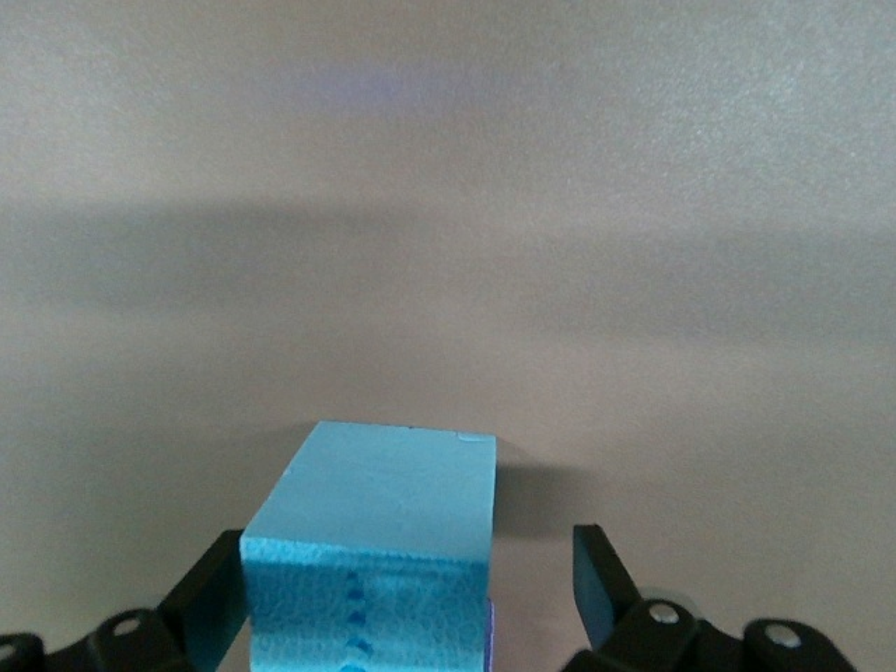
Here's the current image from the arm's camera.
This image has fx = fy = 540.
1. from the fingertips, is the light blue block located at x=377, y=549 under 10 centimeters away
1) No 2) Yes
2
